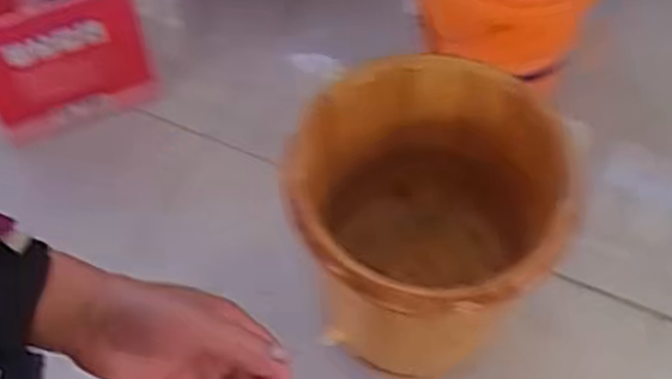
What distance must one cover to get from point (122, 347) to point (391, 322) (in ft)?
2.446

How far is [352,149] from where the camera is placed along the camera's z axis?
118.5 centimetres

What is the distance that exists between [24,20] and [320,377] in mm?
683

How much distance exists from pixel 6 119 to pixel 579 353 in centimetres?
99.8

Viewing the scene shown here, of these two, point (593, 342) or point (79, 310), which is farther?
point (593, 342)

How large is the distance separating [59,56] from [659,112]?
1164 millimetres

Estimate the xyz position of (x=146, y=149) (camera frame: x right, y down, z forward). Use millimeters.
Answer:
(-323, -69, 1508)

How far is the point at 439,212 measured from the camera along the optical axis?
118.0 centimetres

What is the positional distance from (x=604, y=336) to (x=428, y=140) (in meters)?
0.422

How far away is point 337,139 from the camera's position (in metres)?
1.182

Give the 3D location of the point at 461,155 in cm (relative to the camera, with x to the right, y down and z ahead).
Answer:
(16.6, -4.4, 109.3)

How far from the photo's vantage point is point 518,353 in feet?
3.993

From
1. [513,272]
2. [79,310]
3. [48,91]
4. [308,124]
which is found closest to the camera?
[79,310]

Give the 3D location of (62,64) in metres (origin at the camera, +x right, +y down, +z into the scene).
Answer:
(-0.430, -0.199, 1.404)

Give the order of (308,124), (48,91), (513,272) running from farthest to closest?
(48,91), (308,124), (513,272)

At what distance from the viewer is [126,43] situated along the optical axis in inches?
54.60

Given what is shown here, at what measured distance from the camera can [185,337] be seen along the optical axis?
46.5 cm

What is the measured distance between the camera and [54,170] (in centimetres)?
155.6

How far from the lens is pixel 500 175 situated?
3.510 feet

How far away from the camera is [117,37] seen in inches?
53.62

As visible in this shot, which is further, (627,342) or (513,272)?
(627,342)

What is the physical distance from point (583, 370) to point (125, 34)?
2.873 feet
